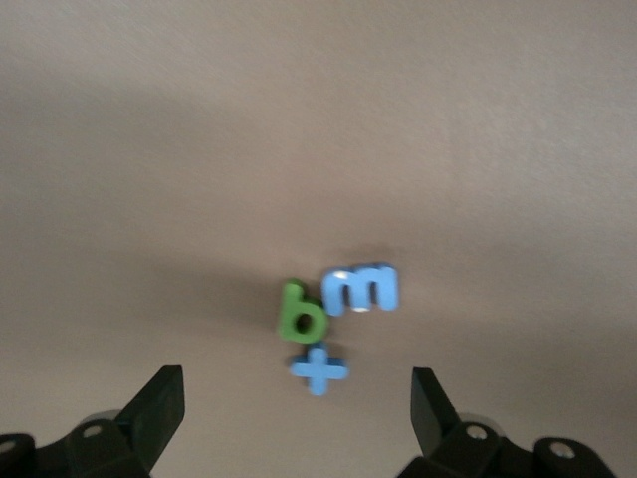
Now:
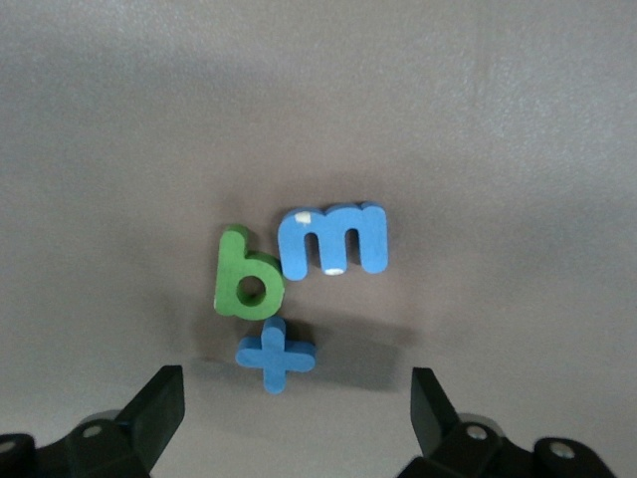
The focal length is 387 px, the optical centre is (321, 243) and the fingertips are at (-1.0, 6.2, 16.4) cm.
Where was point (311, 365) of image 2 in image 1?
[345, 375]
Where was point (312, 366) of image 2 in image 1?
[345, 376]
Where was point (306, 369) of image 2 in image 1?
[341, 378]
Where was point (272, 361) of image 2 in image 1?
[316, 372]
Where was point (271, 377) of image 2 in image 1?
[315, 383]
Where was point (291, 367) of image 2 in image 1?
[330, 376]
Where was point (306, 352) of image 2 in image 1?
[341, 365]
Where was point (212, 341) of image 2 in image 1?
[276, 357]
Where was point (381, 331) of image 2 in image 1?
[395, 350]
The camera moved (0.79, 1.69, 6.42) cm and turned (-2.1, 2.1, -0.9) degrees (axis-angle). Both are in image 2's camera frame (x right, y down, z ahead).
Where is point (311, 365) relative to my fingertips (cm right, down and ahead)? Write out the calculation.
In image 1: (345, 375)
Lens distortion: small
With the camera's turn undone = (345, 375) rotated by (2.1, -2.1, 0.9) degrees = (329, 359)
Shift in x = 329 - 311 = 18 px
Pixels from centre = 329 - 321 = 8 px
Depth = (focal length * move right - pixels from centre * move ahead) / shift = (387 * 0.79 - 8 * 6.42) / 18 = (305.73 - 51.36) / 18 = 254.37 / 18 = 14.1 cm
Right of the camera = (x - centre x) * depth / focal length = (311 - 321) * 14.1 / 387 = -0.4 cm
Down from the camera = (y - centre y) * depth / focal length = (365 - 243) * 14.1 / 387 = 4.4 cm
Offset = (right, down, depth) - fingertips = (-0.4, 4.4, 14.1) - (-1.0, 6.2, 16.4) = (0.6, -1.8, -2.3) cm
Between the fingers? no
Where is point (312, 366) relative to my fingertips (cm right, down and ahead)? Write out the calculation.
In image 1: (345, 376)
Lens distortion: small
With the camera's turn undone = (345, 376) rotated by (2.1, -2.1, 0.9) degrees = (329, 360)
Shift in x = 329 - 312 = 17 px
Pixels from centre = 329 - 321 = 8 px
Depth = (focal length * move right - pixels from centre * move ahead) / shift = (387 * 0.79 - 8 * 6.42) / 17 = (305.73 - 51.36) / 17 = 254.37 / 17 = 15.0 cm
Right of the camera = (x - centre x) * depth / focal length = (312 - 321) * 15.0 / 387 = -0.3 cm
Down from the camera = (y - centre y) * depth / focal length = (366 - 243) * 15.0 / 387 = 4.8 cm
Offset = (right, down, depth) - fingertips = (-0.3, 4.8, 15.0) - (-1.0, 6.2, 16.4) = (0.7, -1.4, -1.4) cm
Between the fingers? maybe
